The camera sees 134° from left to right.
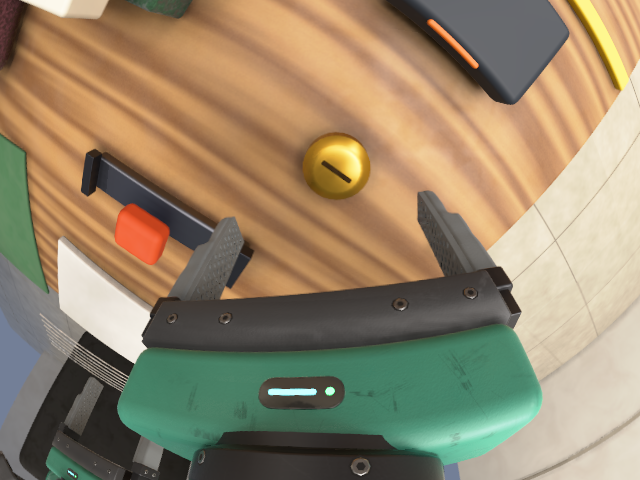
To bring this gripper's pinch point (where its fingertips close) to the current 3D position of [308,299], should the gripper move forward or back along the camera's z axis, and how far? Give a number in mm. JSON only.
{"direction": "back", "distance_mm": 86}

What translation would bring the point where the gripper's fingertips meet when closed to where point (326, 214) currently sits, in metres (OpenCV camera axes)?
(0.003, -0.011, 0.096)

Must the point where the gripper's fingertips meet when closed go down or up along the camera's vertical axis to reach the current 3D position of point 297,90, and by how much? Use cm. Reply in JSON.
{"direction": "up", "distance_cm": 10.7}

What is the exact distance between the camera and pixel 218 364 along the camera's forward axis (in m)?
0.062

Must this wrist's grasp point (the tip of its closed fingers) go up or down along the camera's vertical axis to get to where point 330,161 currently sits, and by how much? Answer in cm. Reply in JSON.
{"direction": "up", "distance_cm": 4.8}

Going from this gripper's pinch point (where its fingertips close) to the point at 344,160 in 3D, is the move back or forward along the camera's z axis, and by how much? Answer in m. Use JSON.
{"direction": "forward", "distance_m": 0.044}

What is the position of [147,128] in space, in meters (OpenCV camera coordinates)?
(-0.167, -0.108, 0.215)

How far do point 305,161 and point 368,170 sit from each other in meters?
0.051

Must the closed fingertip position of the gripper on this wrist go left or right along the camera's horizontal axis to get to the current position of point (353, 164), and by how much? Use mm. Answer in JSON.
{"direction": "right", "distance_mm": 23}

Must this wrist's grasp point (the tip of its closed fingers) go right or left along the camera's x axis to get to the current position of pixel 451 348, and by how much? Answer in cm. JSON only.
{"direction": "right", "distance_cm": 2.7}

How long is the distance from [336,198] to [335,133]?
55 millimetres

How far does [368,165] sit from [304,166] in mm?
52

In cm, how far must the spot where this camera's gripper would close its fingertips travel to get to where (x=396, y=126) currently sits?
11.1

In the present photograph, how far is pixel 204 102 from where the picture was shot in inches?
8.02

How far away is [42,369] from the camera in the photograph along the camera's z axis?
2400 mm

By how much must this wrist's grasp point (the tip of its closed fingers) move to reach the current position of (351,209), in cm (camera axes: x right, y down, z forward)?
(2.6, -1.5, 9.1)

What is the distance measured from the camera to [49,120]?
198 millimetres

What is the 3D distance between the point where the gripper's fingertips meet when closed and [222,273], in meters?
0.069

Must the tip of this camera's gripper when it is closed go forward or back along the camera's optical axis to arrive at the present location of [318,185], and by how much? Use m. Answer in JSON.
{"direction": "forward", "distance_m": 0.057}

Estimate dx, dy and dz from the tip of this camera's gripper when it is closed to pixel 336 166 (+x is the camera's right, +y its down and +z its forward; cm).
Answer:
(0.9, -4.4, 4.7)
